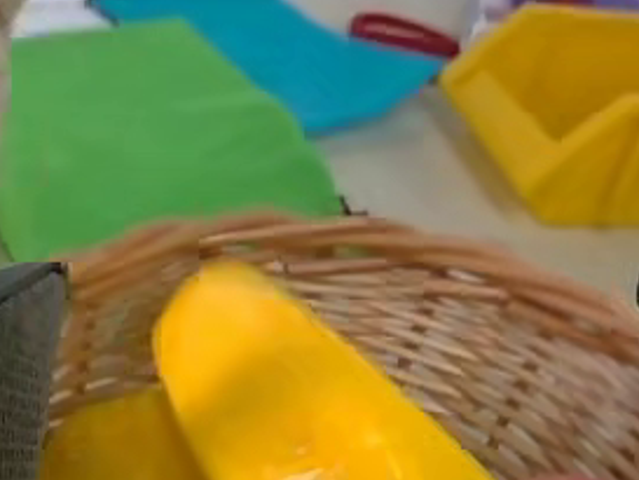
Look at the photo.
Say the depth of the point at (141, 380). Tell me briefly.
Depth: 24 centimeters.
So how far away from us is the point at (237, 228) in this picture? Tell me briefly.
Around 24 centimeters.
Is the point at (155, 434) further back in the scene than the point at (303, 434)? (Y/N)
Y
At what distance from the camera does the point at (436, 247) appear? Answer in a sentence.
Its depth is about 25 centimeters.
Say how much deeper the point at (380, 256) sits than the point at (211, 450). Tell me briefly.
Approximately 8 centimeters.
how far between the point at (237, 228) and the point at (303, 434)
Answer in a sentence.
That's roughly 9 centimeters.
